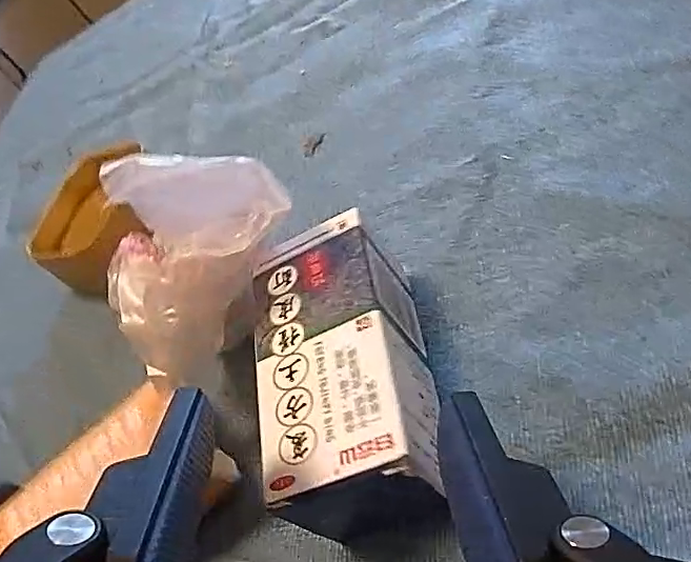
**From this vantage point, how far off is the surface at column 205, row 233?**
About 15.5 cm.

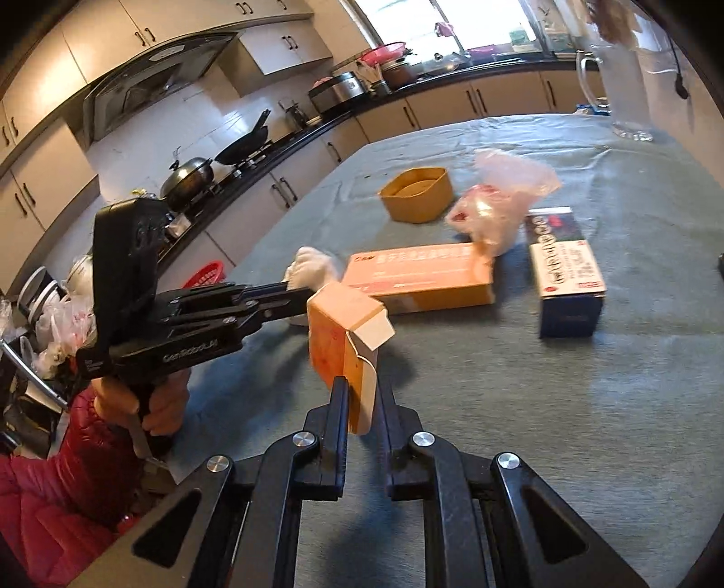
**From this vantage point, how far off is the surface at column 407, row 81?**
About 127.0 cm.

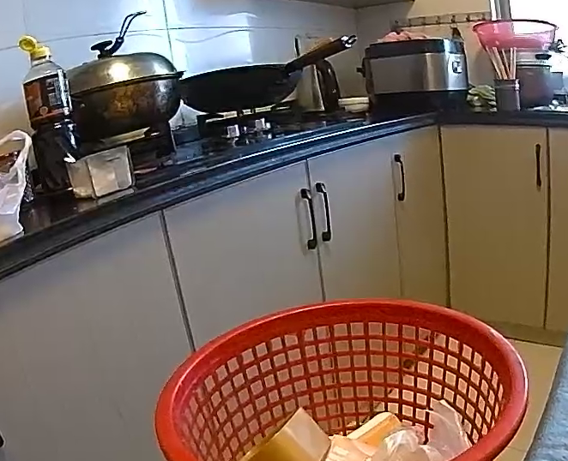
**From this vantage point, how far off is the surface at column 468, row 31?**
About 196.2 cm.

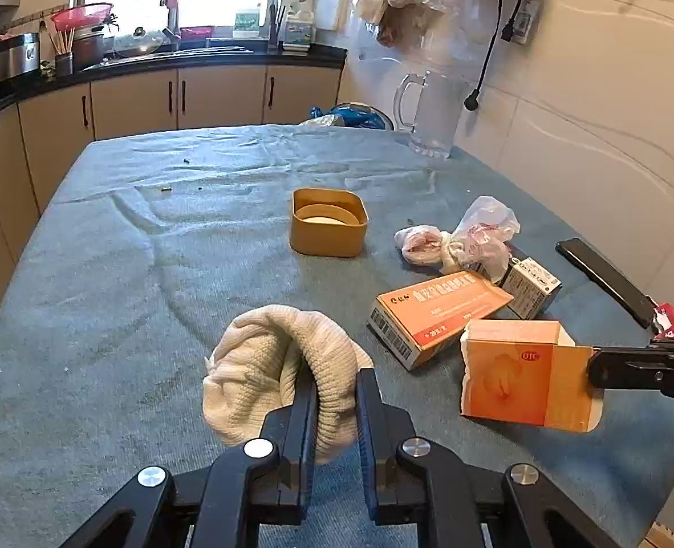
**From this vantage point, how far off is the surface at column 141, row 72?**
About 104.8 cm.

